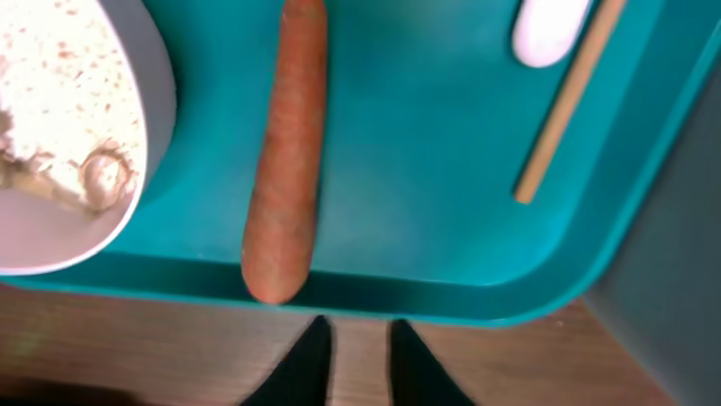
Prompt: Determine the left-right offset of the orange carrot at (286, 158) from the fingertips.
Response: Left 0.026 meters

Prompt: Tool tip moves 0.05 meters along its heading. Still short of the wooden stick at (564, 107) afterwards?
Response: Yes

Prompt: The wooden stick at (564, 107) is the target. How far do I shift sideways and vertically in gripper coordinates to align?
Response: Right 0.079 meters / up 0.044 meters

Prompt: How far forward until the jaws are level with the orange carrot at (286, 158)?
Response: 0.055 meters

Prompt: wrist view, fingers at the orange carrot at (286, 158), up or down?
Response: Up

